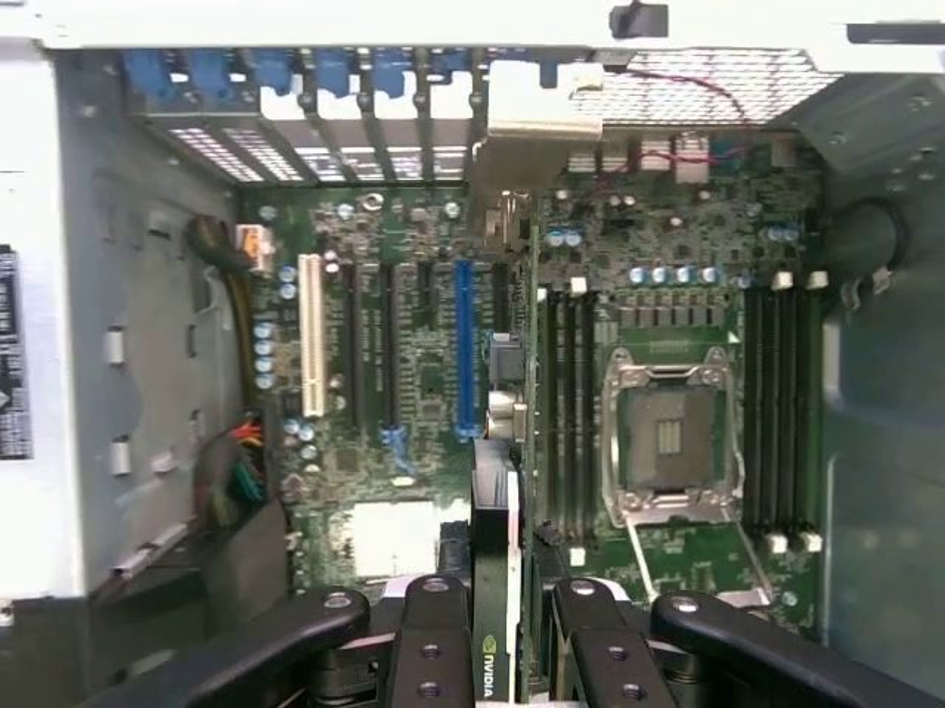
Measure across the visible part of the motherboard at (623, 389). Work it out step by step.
Real size ≈ 30.8 cm
Edge pixels: (266, 399), (818, 384)
Apparent size = √((818 - 266)² + (399 - 384)²) = 552 px
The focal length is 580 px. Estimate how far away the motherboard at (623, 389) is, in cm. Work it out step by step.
Distance = focal length × real size / apparent size = 580 × 30.8 / 552 = 32.4 cm
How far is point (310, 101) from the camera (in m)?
0.203
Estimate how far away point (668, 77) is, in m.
0.210
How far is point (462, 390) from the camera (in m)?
0.314
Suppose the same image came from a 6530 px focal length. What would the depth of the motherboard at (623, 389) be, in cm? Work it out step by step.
Distance = focal length × real size / apparent size = 6530 × 30.8 / 552 = 364.4 cm
